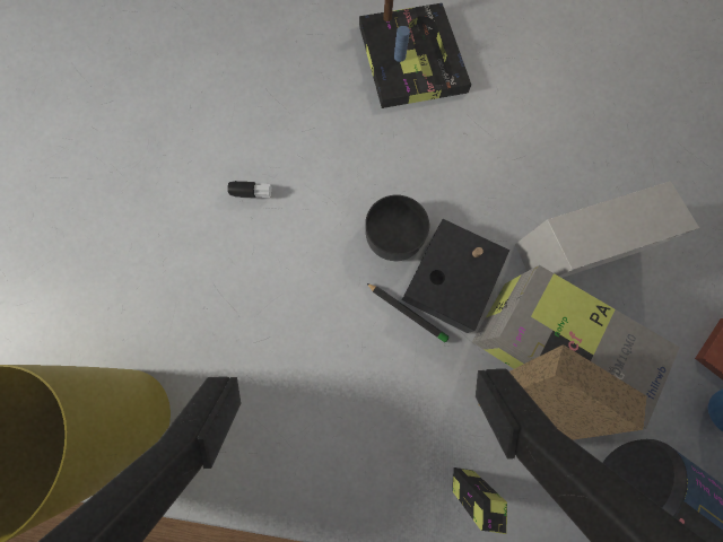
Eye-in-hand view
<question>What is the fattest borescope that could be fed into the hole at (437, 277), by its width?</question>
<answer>1.4 cm.</answer>
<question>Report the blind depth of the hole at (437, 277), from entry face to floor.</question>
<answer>1.8 cm.</answer>
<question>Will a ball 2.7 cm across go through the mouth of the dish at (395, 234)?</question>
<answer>Yes.</answer>
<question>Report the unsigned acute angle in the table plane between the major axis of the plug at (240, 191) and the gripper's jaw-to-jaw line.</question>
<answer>5°.</answer>
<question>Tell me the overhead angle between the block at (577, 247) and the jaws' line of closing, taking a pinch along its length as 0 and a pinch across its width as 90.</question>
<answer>16°.</answer>
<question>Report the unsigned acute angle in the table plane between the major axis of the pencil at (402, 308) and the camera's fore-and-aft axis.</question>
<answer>55°.</answer>
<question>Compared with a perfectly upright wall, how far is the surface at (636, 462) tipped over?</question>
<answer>0°.</answer>
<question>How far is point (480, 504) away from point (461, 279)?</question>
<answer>16.4 cm.</answer>
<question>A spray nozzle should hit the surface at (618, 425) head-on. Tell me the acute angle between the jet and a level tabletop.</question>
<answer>19°.</answer>
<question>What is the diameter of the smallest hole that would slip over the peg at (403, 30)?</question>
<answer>1.3 cm.</answer>
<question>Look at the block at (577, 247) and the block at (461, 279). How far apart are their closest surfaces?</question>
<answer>1.9 cm.</answer>
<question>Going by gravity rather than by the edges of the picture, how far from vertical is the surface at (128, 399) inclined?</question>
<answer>2°.</answer>
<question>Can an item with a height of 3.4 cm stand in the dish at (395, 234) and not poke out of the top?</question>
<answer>No.</answer>
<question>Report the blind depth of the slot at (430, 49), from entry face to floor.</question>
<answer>0.9 cm.</answer>
